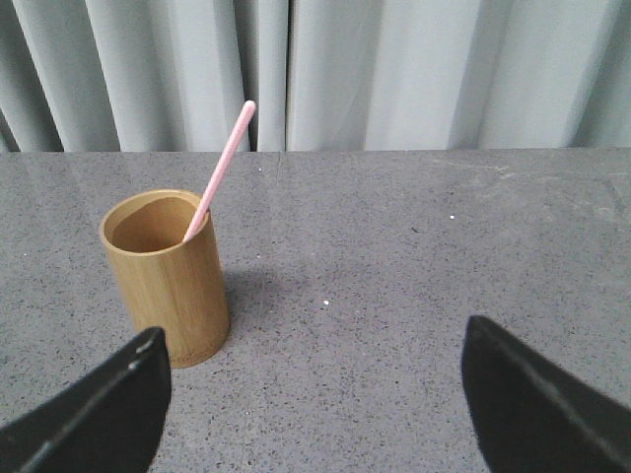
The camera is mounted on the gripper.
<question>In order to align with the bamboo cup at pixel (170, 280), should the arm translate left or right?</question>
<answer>left</answer>
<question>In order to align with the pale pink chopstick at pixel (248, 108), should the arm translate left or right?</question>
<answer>left</answer>
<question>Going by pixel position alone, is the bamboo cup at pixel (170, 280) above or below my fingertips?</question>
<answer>above</answer>
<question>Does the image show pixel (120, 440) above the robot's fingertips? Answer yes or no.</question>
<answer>no</answer>
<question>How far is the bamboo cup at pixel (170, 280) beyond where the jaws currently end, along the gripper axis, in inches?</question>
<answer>8.4</answer>
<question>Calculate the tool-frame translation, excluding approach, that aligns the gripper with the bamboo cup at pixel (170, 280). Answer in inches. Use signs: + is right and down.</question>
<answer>-4.2, 3.5</answer>
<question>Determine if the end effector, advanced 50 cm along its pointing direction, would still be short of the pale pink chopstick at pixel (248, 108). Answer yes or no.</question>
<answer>no</answer>
